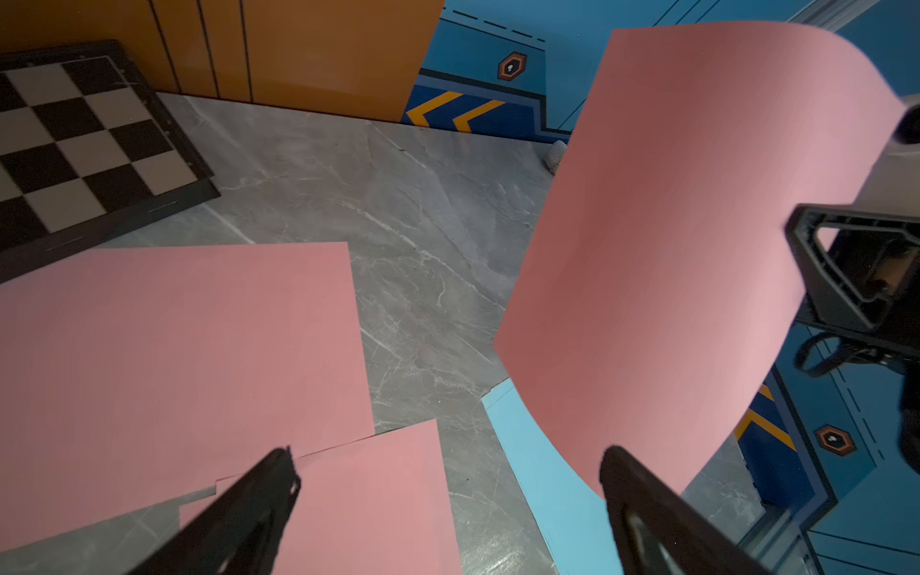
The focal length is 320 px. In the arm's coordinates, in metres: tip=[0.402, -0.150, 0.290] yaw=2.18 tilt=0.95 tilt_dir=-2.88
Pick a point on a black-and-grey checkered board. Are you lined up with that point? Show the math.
Black-and-grey checkered board: pixel (74, 139)
Going straight down, the gripper lands at: (333, 438)
Offset right in the picture ≈ -0.249 m
Offset up in the picture ≈ 0.224 m
Picture right, in the arm's axes = (cos(yaw), sin(yaw)) = (cos(2.18), sin(2.18)) = (-0.572, 0.820)
Picture up, in the arm's axes = (-sin(yaw), cos(yaw)) = (-0.820, -0.572)
Move = offset right * picture right + offset up * picture up = -0.249 * (-0.572, 0.820) + 0.224 * (-0.820, -0.572) = (-0.041, -0.332) m
Target = tip + move = (0.402, -0.150) + (-0.041, -0.332) = (0.361, -0.482) m
Distance to move = sqrt((-0.041)^2 + (-0.332)^2) = 0.335 m
Lined up (within 0.02 m)? 0.335 >= 0.02, so no
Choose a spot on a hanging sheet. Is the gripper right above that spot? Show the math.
Hanging sheet: pixel (672, 249)
Going straight down, the gripper lands at: (333, 438)
Offset right in the picture ≈ 0.151 m
Offset up in the picture ≈ 0.103 m
Picture right, in the arm's axes = (cos(yaw), sin(yaw)) = (cos(2.18), sin(2.18)) = (-0.572, 0.820)
Picture up, in the arm's axes = (-sin(yaw), cos(yaw)) = (-0.820, -0.572)
Move = offset right * picture right + offset up * picture up = 0.151 * (-0.572, 0.820) + 0.103 * (-0.820, -0.572) = (-0.171, 0.065) m
Target = tip + move = (0.402, -0.150) + (-0.171, 0.065) = (0.231, -0.085) m
Distance to move = sqrt((-0.171)^2 + 0.065^2) = 0.183 m
Lined up (within 0.02 m)? 0.183 >= 0.02, so no
